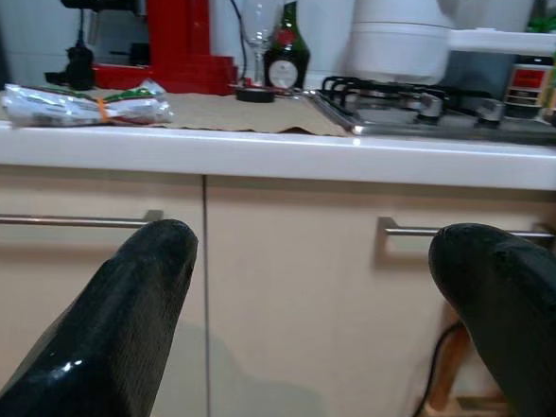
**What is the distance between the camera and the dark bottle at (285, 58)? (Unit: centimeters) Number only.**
77

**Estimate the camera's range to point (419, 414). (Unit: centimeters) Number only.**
52

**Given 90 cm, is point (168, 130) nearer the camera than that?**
yes

